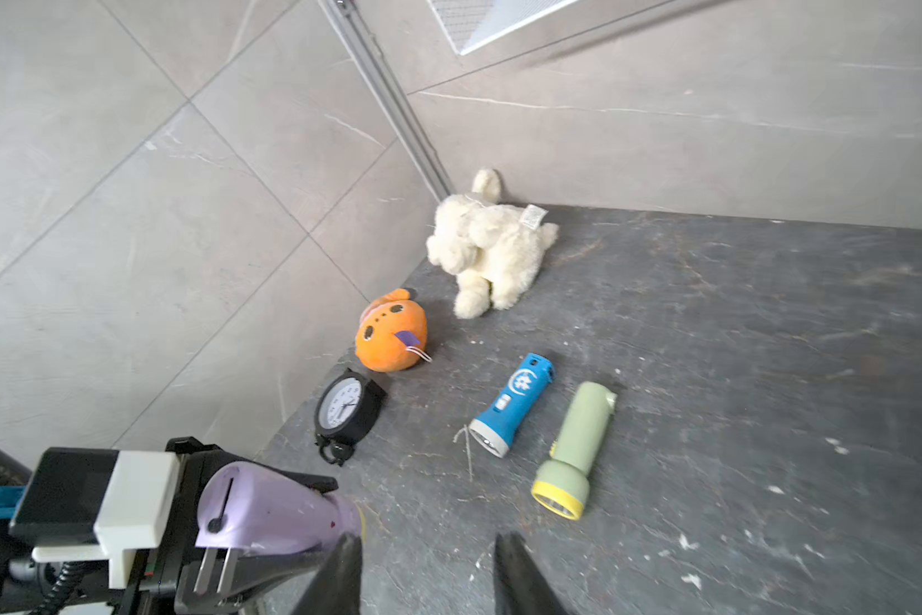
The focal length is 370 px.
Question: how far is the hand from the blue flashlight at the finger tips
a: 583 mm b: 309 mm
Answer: b: 309 mm

